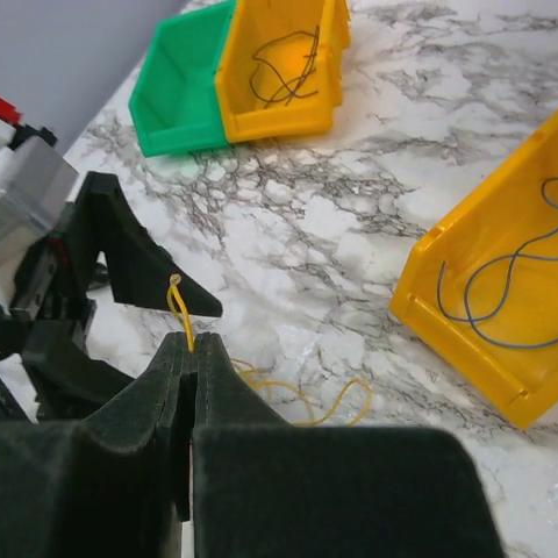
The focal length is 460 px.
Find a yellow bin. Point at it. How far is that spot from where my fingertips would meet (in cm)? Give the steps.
Where the fingertips would meet: pixel (195, 342), depth ≈ 14.9 cm
Yellow bin: pixel (277, 84), depth ≈ 55.3 cm
Forward = object depth - fingertip depth = 55.3 - 14.9 = 40.4 cm
Right of the fingertips ≈ 8.2 cm
Down from the fingertips ≈ -25.9 cm
Straight-line distance = sqrt(forward^2 + right^2 + down^2) = sqrt(40.4^2 + 8.2^2 + (-25.9)^2) = 48.7 cm
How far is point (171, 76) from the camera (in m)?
0.607
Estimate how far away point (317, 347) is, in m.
0.398
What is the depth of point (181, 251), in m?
0.518
